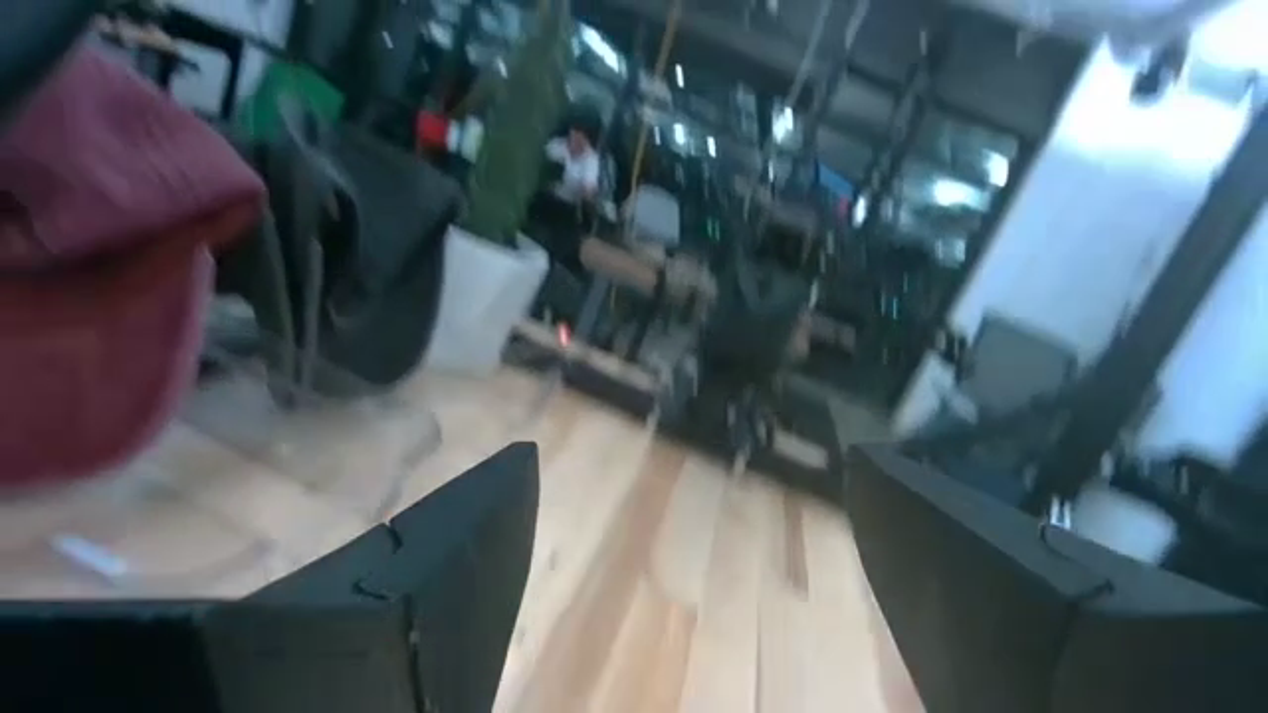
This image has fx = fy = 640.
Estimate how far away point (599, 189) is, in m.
4.22
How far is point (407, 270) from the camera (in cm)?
49.5
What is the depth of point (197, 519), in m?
0.34
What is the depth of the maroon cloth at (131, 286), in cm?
31.0
